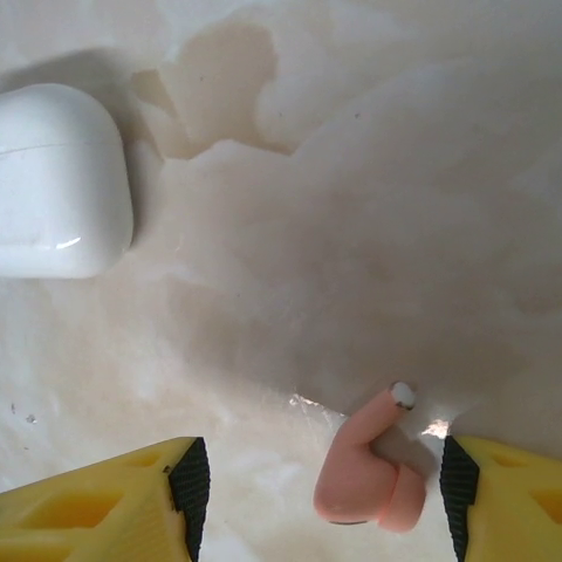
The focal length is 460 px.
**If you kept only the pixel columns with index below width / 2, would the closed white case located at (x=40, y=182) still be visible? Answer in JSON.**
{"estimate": "yes"}

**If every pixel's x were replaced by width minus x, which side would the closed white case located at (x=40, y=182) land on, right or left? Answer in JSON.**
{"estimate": "right"}

